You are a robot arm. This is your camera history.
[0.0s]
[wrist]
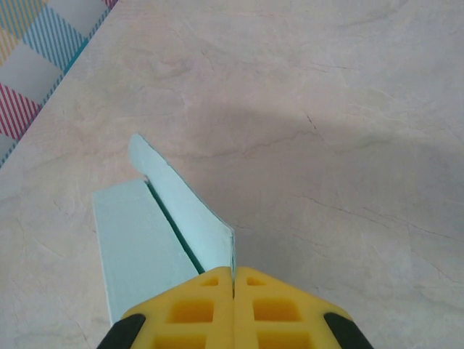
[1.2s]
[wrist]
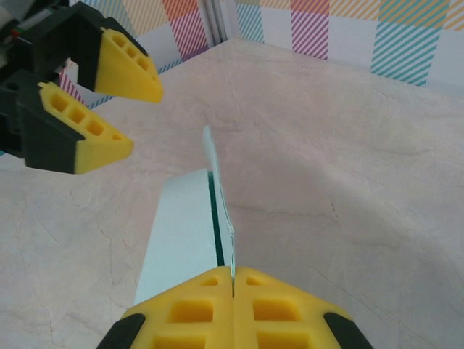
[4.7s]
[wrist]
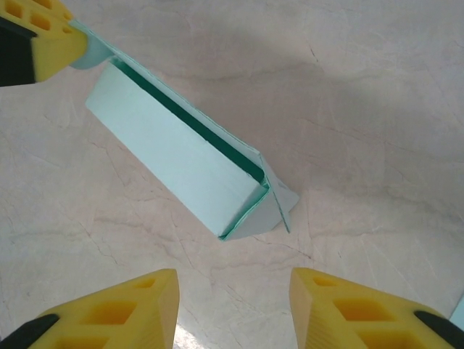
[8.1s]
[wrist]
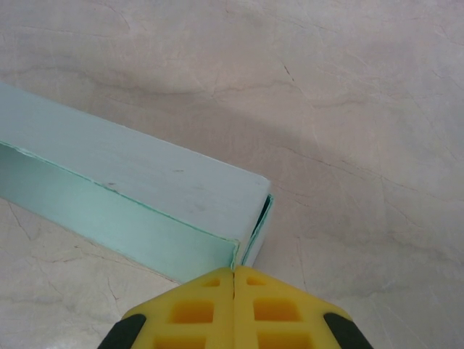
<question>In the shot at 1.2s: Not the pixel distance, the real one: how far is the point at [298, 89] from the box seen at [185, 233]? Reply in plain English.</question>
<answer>Around 15 inches.</answer>
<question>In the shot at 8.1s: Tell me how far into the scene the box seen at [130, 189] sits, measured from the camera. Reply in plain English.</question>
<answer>That's 4 inches.</answer>
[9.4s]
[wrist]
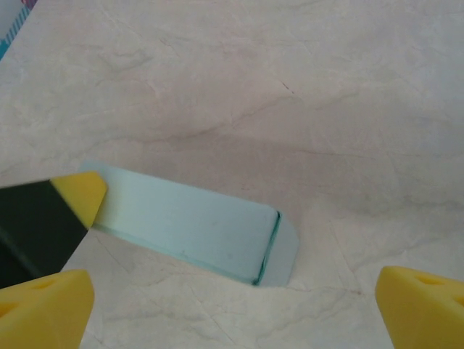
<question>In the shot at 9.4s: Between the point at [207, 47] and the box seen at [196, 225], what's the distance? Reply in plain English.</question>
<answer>The distance is about 10 inches.</answer>
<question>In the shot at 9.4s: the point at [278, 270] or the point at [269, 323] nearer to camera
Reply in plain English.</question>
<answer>Pretty sure it's the point at [278, 270].</answer>
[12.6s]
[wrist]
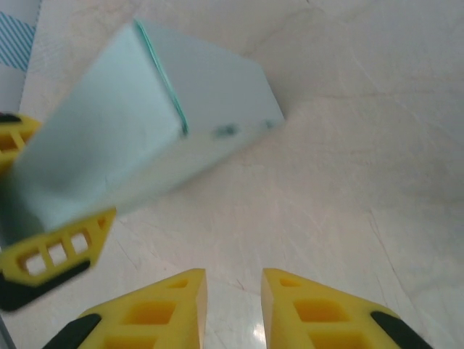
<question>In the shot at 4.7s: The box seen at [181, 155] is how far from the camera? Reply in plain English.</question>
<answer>Estimated at 7 inches.</answer>
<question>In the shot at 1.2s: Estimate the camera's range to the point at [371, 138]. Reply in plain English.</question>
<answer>It's 14 inches away.</answer>
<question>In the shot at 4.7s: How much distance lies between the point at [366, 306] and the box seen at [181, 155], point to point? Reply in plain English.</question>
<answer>It's about 5 inches.</answer>
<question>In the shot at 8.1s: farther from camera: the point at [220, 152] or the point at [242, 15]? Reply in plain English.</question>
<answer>The more distant is the point at [242, 15].</answer>
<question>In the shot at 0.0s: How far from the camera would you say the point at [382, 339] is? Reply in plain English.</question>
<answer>7 inches, roughly.</answer>
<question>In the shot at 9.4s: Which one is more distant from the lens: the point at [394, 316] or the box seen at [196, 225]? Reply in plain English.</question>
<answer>The box seen at [196, 225] is the more distant one.</answer>
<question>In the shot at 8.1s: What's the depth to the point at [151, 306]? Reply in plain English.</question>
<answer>Depth: 3 inches.</answer>
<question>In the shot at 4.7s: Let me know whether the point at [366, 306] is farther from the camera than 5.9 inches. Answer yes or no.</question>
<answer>No</answer>
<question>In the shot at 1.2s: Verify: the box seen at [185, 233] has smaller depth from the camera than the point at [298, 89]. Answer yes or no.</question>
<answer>Yes</answer>
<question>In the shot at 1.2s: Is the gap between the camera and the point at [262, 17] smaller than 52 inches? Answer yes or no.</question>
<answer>Yes</answer>
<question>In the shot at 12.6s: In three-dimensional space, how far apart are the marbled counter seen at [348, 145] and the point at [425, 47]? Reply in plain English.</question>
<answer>It comes to 2 inches.</answer>
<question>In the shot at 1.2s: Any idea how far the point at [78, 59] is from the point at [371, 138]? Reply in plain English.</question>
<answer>approx 13 inches</answer>
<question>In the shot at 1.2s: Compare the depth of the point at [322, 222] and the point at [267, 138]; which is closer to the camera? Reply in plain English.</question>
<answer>Closer: the point at [322, 222]</answer>
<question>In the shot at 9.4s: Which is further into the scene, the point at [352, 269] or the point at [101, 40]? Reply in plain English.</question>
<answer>The more distant is the point at [101, 40].</answer>
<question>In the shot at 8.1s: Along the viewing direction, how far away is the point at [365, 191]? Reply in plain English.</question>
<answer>Roughly 8 inches from the viewpoint.</answer>
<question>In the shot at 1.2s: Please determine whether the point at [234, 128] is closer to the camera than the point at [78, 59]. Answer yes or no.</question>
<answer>No</answer>
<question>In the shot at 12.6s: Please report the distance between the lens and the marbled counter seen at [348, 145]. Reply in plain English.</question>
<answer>It's about 6 inches away.</answer>
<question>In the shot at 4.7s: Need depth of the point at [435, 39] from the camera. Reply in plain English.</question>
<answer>Close to 10 inches.</answer>
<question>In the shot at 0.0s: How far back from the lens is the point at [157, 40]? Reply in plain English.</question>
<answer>I'd estimate 17 inches.</answer>
